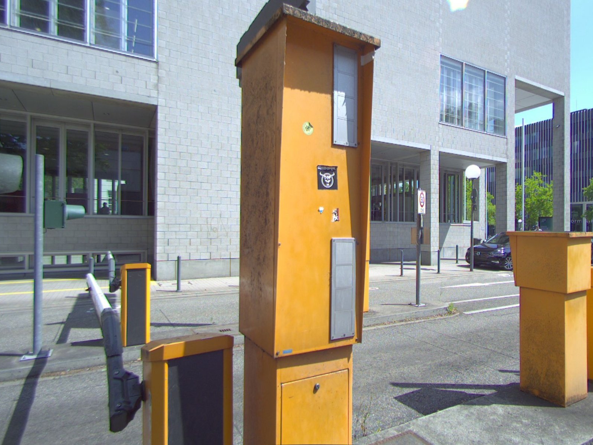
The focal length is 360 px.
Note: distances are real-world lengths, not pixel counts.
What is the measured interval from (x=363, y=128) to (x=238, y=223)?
0.64m

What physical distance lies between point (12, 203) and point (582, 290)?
14.9 m

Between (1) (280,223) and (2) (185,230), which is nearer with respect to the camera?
(1) (280,223)

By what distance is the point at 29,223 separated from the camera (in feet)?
13.3

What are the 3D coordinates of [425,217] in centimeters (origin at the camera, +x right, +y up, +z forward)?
(557, 22, 1548)

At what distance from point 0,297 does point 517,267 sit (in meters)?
9.07

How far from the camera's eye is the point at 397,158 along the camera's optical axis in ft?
59.1

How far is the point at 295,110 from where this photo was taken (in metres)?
1.53

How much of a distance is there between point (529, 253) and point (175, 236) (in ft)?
31.0

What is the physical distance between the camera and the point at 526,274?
2927 millimetres

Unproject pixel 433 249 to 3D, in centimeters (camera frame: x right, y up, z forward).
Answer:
(593, -110, 1544)

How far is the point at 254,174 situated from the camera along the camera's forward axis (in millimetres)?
1447

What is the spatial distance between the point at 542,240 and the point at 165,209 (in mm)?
9629

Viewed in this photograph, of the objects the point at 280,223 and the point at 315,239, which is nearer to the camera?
the point at 280,223

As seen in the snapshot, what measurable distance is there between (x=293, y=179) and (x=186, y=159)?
32.7ft

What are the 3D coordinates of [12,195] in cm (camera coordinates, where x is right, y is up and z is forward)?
(-912, 82, 1231)

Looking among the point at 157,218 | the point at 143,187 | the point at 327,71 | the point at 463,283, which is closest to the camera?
the point at 327,71

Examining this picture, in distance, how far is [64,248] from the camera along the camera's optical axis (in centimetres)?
1176

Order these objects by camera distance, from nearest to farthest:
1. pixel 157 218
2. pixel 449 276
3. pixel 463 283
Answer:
pixel 463 283, pixel 157 218, pixel 449 276

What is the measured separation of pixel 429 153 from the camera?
50.5ft

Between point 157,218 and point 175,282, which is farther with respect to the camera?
point 157,218

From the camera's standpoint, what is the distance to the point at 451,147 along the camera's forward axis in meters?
16.1

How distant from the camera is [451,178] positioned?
810 inches
